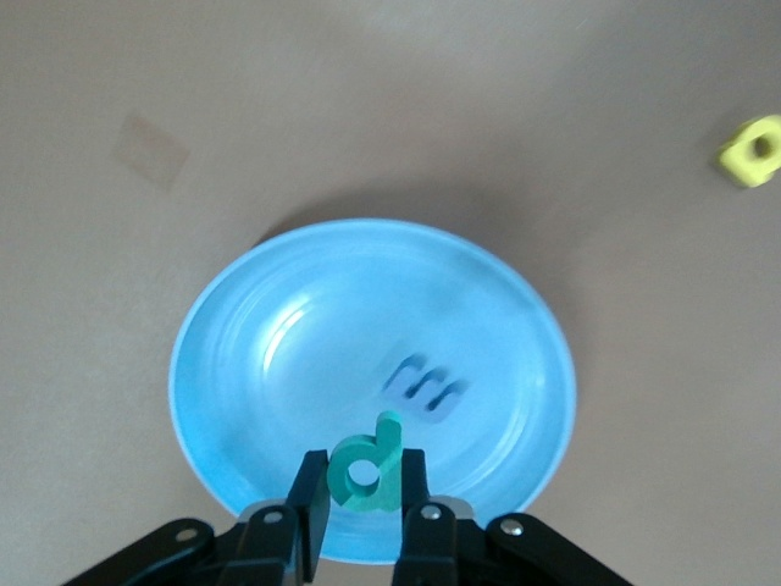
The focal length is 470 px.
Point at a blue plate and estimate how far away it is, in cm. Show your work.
Position in the image: (310, 338)
Edges: (173, 360), (574, 378)
Apparent span = √((574 − 173)² + (378 − 360)²) = 401 px
True span ≈ 18.9 cm
Depth = focal length × true span ÷ apparent span = 470 × 18.9 ÷ 401 = 22.2 cm
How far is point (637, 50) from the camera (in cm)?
19.3
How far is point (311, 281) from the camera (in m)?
0.23
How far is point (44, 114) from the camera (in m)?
0.21
